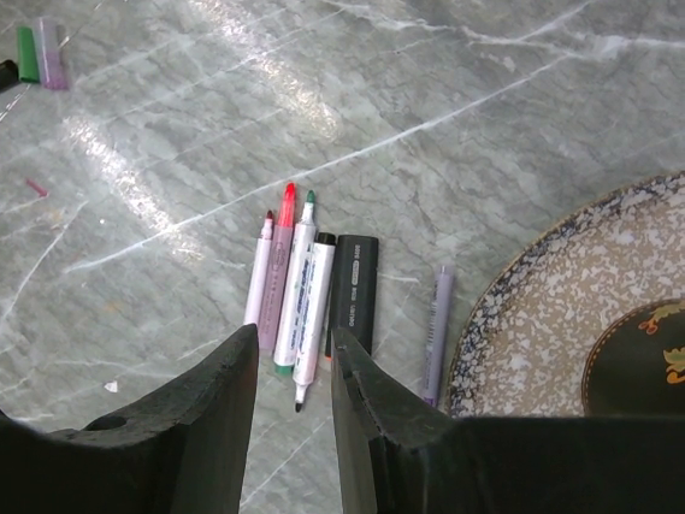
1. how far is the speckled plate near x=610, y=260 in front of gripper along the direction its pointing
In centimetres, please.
About 9.8 cm
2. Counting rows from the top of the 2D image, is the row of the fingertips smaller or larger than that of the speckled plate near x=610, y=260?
Larger
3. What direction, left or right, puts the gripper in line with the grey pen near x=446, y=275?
Right
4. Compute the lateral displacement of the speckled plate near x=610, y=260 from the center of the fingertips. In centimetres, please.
17.5 cm to the right
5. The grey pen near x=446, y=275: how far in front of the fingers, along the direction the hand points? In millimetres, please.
About 97 mm
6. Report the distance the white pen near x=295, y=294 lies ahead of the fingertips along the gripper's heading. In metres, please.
About 0.092 m
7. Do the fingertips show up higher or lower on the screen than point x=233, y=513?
Higher
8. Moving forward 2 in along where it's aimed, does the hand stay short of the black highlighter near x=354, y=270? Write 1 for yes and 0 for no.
1
